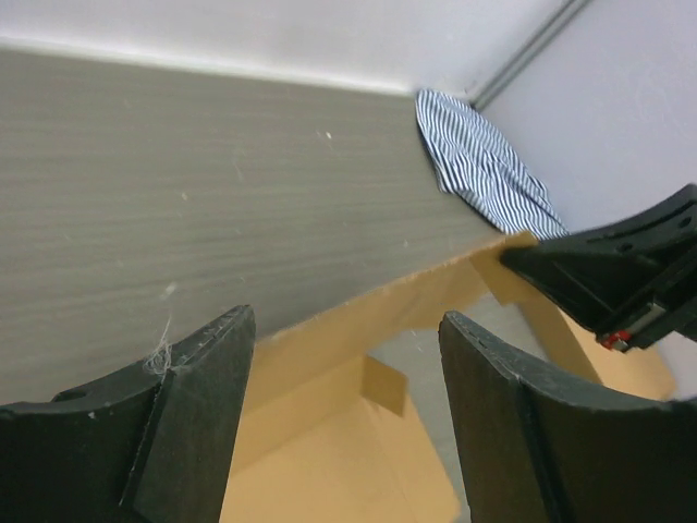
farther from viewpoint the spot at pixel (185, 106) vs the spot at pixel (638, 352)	the spot at pixel (638, 352)
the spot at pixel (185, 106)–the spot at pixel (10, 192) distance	9 in
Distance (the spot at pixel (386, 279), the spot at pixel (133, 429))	21 in
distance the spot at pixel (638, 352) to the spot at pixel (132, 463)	32 in
